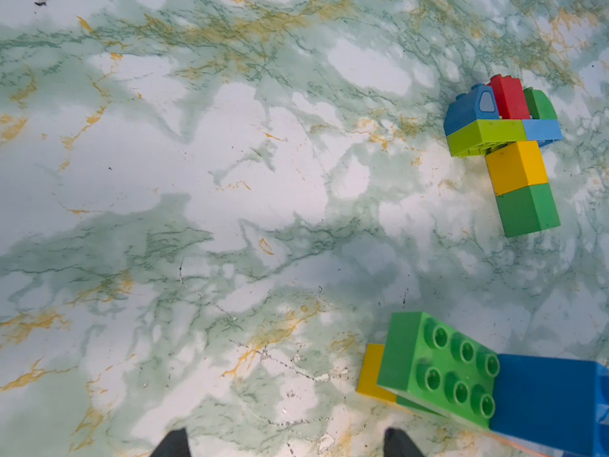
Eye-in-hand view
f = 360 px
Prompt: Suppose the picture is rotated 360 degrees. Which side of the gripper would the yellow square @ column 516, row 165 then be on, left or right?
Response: Right.

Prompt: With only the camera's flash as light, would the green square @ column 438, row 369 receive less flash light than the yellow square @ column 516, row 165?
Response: No.

